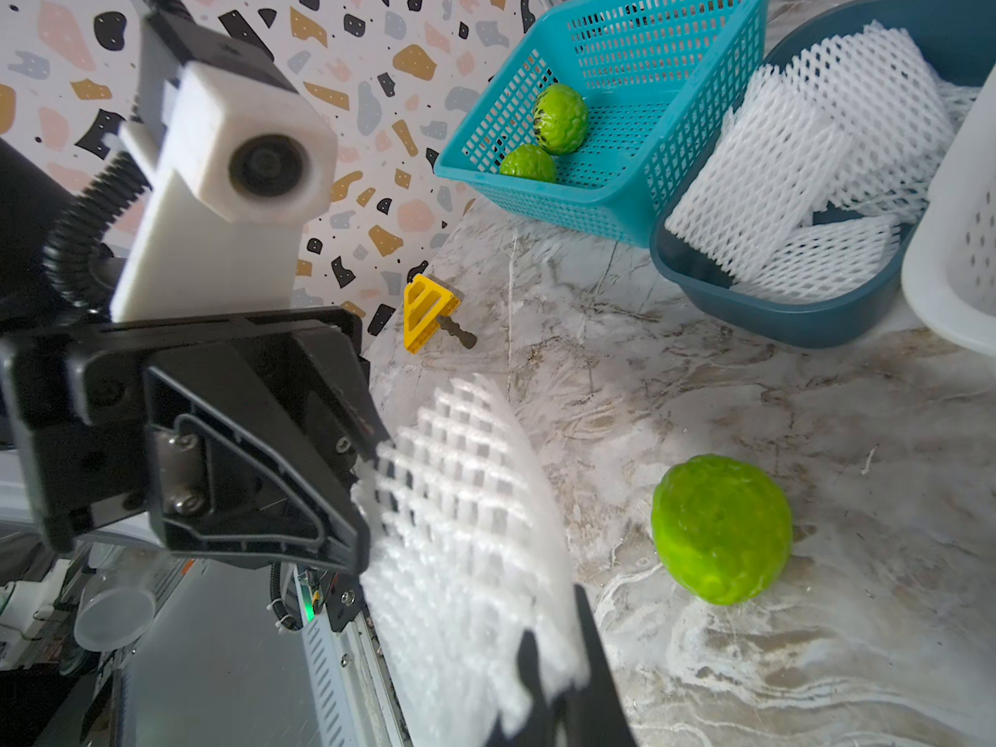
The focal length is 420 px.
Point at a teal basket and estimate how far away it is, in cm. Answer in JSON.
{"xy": [658, 62], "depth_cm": 49.2}
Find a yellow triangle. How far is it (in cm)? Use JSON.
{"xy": [428, 302], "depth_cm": 60.4}
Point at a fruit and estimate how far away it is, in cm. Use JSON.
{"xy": [721, 510], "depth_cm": 21.1}
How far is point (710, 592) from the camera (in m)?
0.220
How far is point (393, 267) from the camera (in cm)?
72.4
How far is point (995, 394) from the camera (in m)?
0.223
